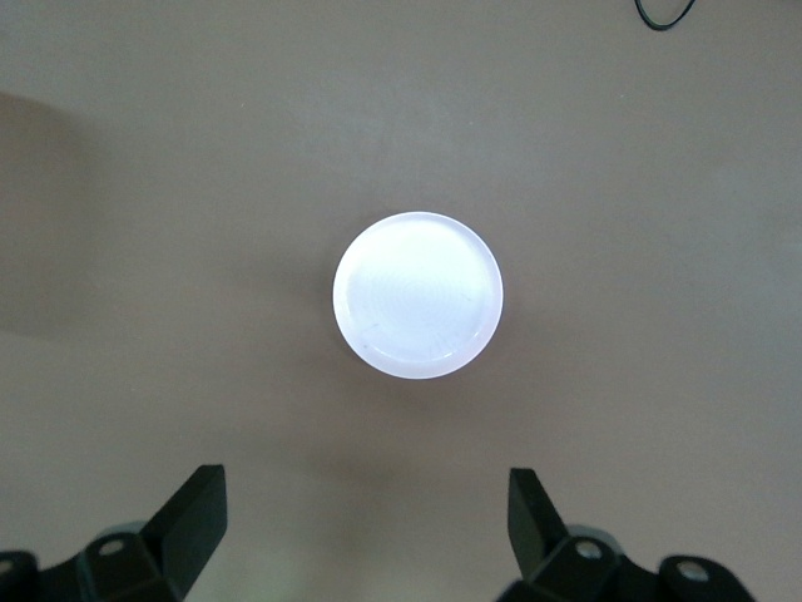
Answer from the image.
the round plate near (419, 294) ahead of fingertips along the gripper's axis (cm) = 38.5
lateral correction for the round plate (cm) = 3.1 to the right
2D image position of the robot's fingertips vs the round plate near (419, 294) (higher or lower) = lower
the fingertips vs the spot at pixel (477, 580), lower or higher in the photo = higher
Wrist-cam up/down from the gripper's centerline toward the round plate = up
